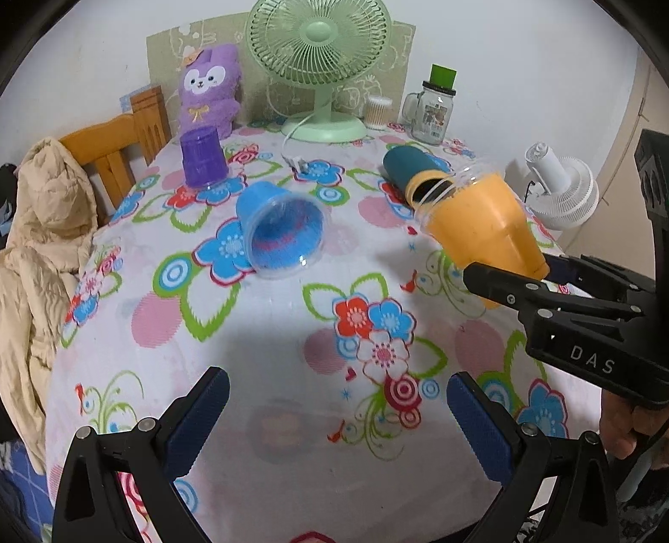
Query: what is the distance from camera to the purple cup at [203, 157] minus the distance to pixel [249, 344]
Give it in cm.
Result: 10.3 centimeters
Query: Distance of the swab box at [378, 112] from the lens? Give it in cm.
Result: 49.1 centimeters
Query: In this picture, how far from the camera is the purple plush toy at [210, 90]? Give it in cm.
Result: 37.4 centimeters
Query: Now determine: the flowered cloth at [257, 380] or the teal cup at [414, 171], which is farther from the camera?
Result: the teal cup
